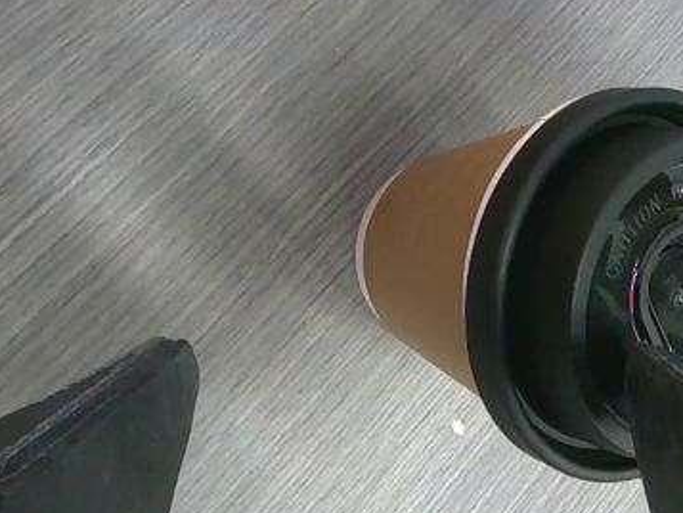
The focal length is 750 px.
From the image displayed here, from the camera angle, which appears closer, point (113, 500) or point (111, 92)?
point (113, 500)

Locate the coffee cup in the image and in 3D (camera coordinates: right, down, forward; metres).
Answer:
[567,282], at (0.042, 0.005, 0.137)

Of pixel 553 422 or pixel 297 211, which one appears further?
pixel 297 211

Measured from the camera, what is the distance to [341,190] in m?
0.24

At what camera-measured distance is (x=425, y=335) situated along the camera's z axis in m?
0.18

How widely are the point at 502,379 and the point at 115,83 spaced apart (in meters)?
0.13

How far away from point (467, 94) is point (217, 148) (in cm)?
8.6

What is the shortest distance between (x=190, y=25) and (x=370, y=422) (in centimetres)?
13.3

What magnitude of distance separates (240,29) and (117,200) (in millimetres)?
60

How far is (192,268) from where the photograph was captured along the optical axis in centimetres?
22.2

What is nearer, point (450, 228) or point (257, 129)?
point (450, 228)

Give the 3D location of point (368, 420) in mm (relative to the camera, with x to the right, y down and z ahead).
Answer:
(9, 54, 246)

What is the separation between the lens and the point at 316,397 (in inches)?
9.40

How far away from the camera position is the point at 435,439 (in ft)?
0.84

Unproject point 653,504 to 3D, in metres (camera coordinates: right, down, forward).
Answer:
(0.055, 0.044, 0.127)

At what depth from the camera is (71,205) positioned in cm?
20.9

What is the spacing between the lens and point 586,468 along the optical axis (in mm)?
158

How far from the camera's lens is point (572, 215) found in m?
0.14
